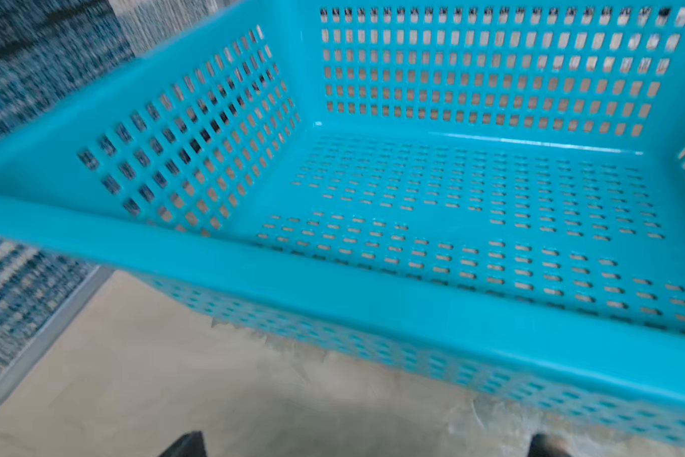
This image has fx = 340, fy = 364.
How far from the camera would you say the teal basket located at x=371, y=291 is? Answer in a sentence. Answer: From the viewpoint of this photo, the teal basket located at x=371, y=291 is 73 millimeters away.
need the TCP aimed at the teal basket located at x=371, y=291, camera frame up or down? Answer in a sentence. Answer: To point right at the teal basket located at x=371, y=291, the image-frame shift for the gripper is up.
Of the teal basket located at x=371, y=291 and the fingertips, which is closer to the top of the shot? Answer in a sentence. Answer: The teal basket located at x=371, y=291 is closer to the top edge than the fingertips.
